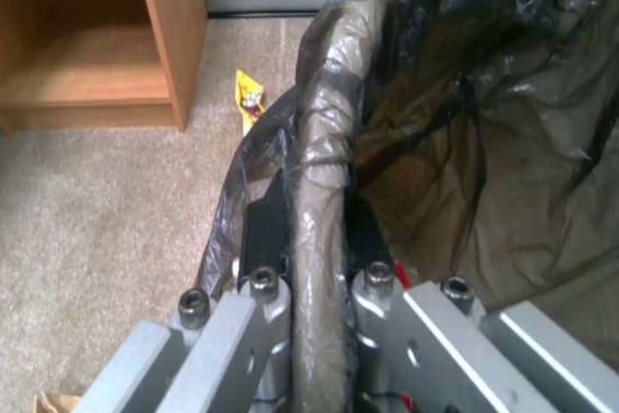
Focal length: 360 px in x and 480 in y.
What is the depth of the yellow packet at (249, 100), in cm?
74.7
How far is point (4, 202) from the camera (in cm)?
68.6
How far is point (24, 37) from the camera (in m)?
0.79
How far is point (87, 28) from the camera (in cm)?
82.9
